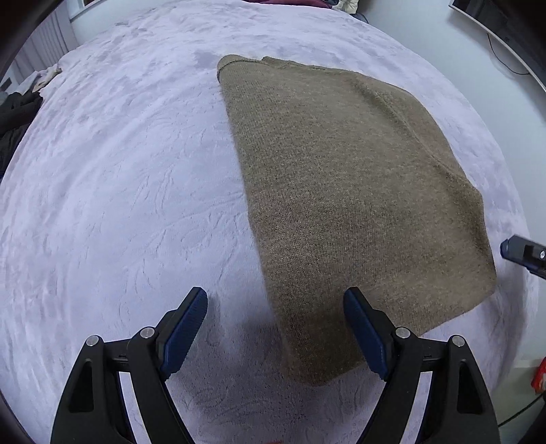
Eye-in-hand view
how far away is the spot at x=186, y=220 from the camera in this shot approx. 16.0 cm
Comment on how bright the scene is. Well lit
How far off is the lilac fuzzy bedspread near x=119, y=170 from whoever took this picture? approx. 17.4 cm
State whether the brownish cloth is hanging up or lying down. It is lying down on the pale fabric.
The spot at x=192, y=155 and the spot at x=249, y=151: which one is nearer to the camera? the spot at x=249, y=151
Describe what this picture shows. A piece of brownish-olive fabric lies on a pale lilac surface, with black gripper fingers reaching in from the bottom of the view.
